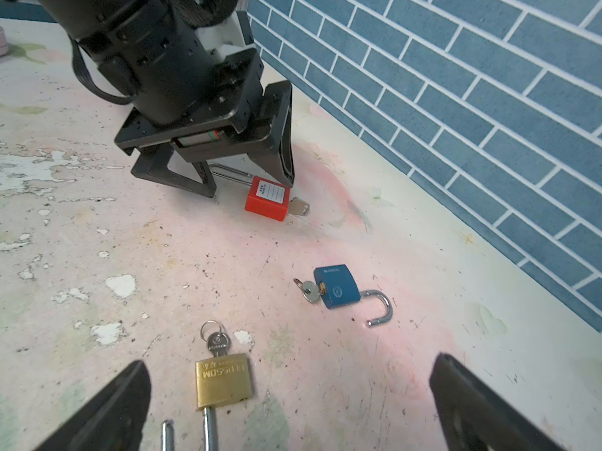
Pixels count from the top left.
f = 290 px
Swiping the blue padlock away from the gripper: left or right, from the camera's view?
right
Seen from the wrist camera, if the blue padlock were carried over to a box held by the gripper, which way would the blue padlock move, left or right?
left
